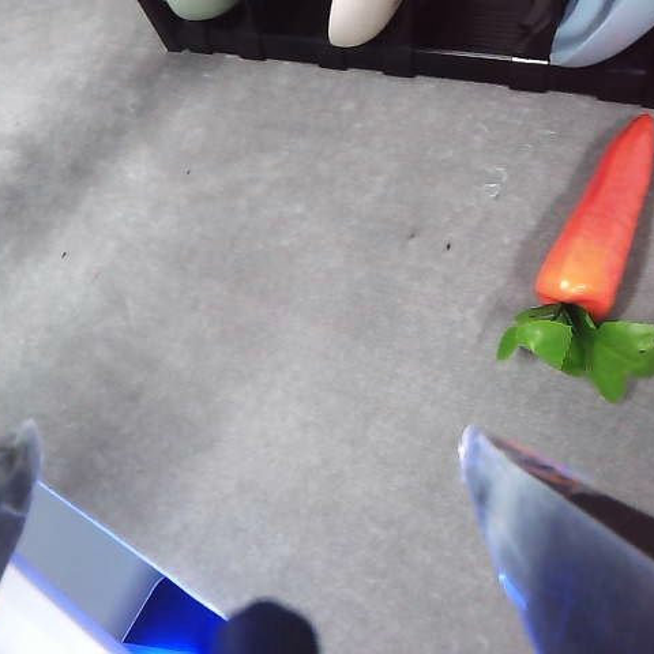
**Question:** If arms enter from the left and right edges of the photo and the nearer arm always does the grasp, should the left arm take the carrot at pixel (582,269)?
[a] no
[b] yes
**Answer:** [a]

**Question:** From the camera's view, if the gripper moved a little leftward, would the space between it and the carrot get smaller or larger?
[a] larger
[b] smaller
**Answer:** [a]

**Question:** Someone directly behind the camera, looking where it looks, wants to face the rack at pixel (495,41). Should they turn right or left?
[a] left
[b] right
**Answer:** [b]

